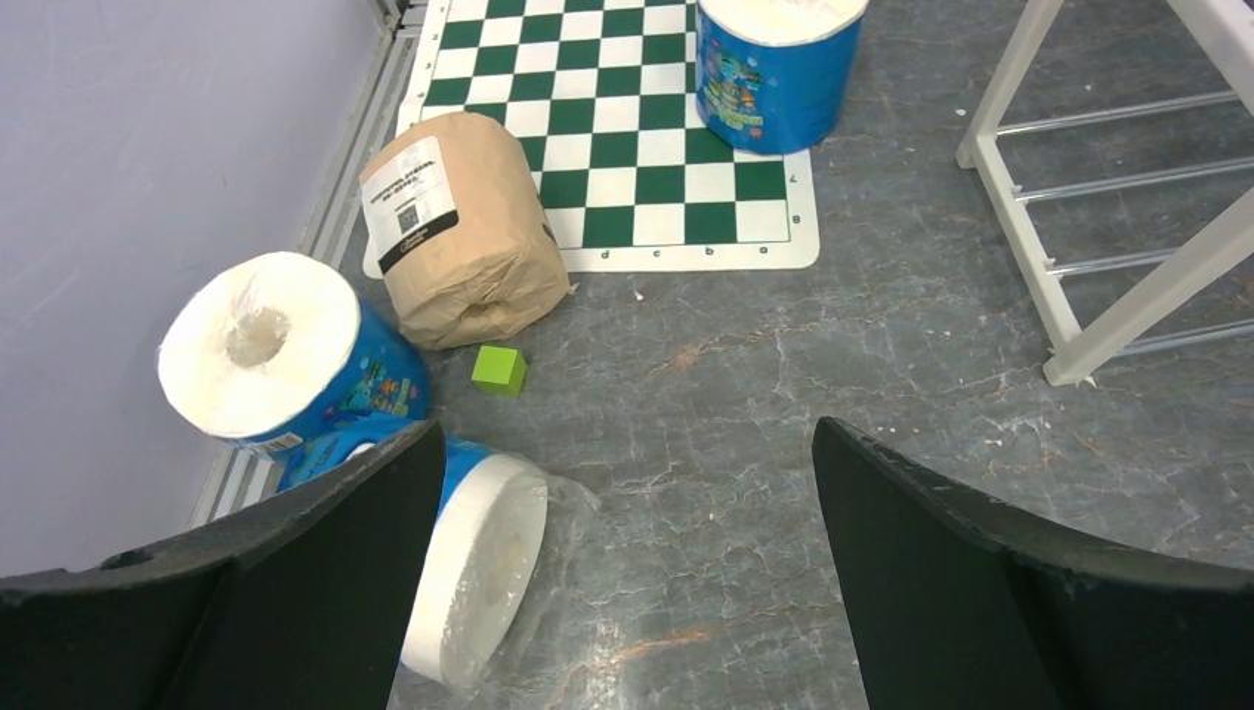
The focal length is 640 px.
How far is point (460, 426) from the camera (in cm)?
41.6
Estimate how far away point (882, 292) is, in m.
0.426
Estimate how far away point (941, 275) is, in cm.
42.7
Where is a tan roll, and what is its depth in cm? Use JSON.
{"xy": [463, 244], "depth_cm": 35.8}
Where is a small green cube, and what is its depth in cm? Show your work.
Position in the image: (499, 373)
Endpoints: (475, 366), (524, 374)
Span in pixels = sqrt((524 - 475)^2 + (374 - 366)^2) = 50 px
Real span: about 3.1 cm
Distance from the camera = focal length * real span / span in pixels = 640 * 3.1 / 50 = 39.7 cm
